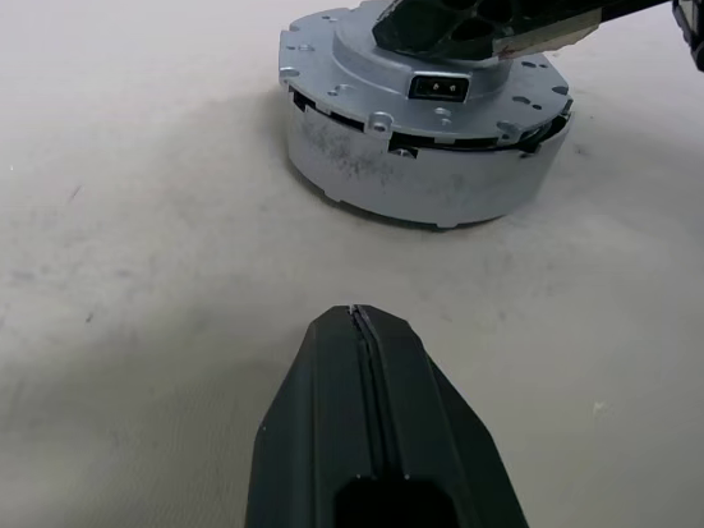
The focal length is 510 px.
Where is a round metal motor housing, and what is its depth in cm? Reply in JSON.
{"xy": [443, 146], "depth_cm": 13.8}
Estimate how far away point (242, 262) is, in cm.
14.4
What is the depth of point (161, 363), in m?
0.12
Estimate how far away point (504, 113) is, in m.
0.14
